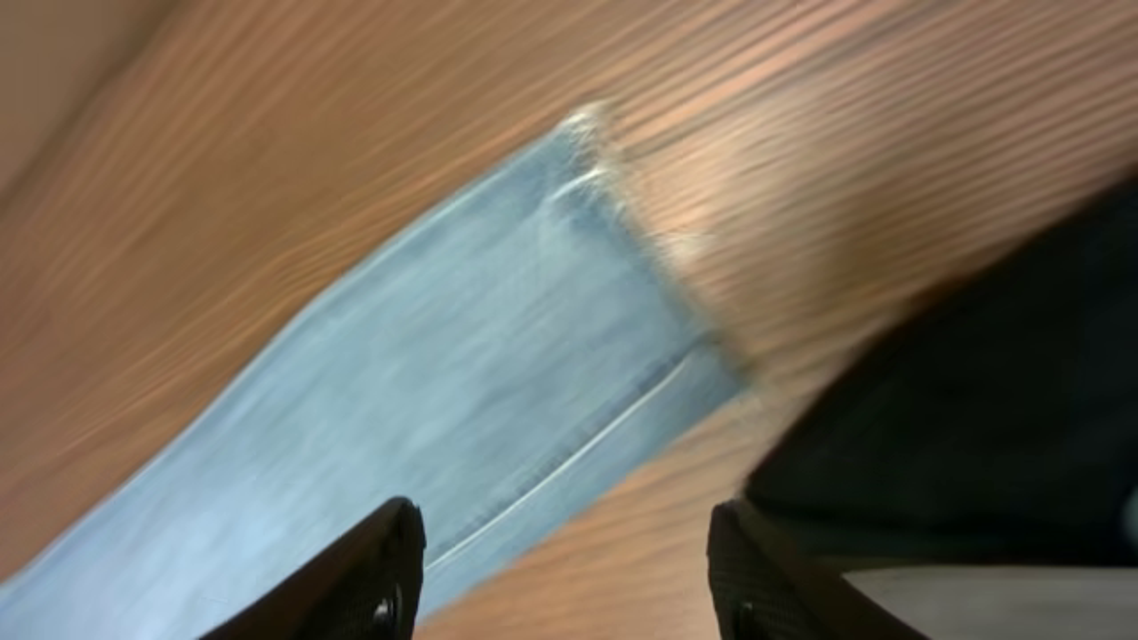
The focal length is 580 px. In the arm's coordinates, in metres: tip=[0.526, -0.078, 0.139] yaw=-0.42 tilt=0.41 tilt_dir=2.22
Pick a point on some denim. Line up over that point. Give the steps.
Denim: at (495, 367)
Where the gripper would land: (695, 331)
Gap right in the image ≈ -0.087 m
Gap up in the image ≈ -0.025 m
Image right, in the arm's axes = (cos(yaw), sin(yaw)) = (cos(-0.42), sin(-0.42)) = (0.913, -0.408)
Image up, in the arm's axes = (-sin(yaw), cos(yaw)) = (0.408, 0.913)
Move = gap right × image right + gap up × image up = -0.087 × (0.913, -0.408) + (-0.025) × (0.408, 0.913) = (-0.090, 0.013) m
New position = tip + move = (0.526, -0.078) + (-0.090, 0.013) = (0.436, -0.065) m
Distance to move = √((-0.090)² + 0.013²) = 0.091 m
Lined up to begin with (within 0.02 m)? 0.091 ≥ 0.02, so no
